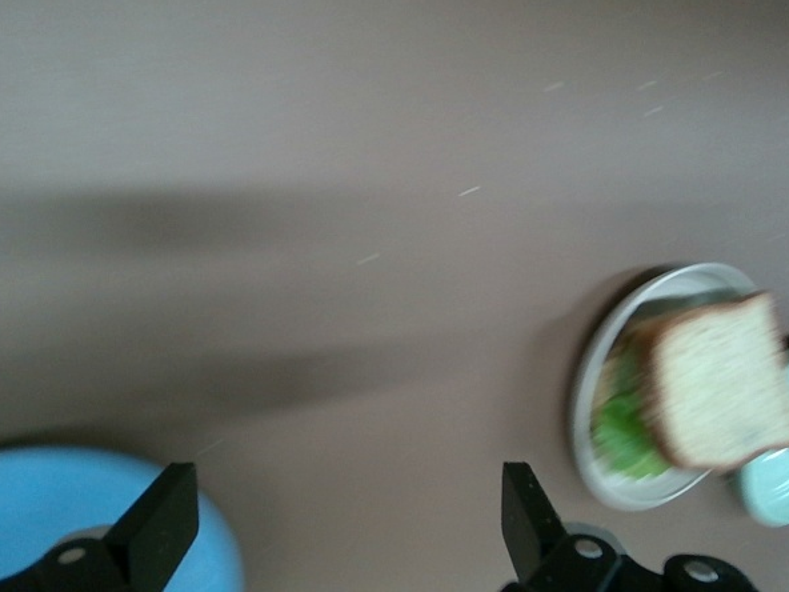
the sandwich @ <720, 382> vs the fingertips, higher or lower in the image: higher
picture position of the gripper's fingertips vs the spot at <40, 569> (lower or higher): higher
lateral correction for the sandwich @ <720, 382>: right
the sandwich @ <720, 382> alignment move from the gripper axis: 0.250 m to the right, then 0.030 m down
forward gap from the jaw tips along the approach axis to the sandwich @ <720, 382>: 0.200 m
